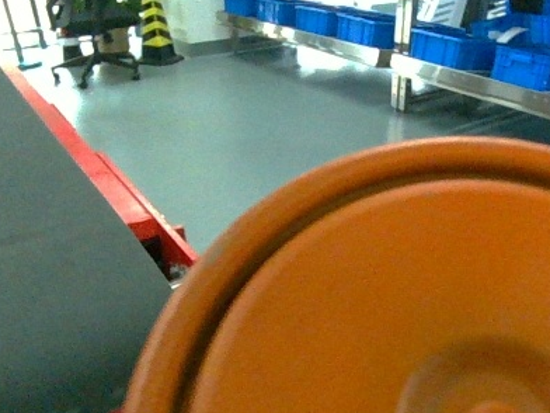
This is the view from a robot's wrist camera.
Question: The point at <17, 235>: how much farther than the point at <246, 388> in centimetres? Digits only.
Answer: 51.7

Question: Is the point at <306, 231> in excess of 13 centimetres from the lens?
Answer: No.

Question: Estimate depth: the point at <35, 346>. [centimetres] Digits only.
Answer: 44.9

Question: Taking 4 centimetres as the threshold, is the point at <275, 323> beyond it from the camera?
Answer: Yes.

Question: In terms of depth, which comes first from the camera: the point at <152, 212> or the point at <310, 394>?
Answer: point at <310, 394>

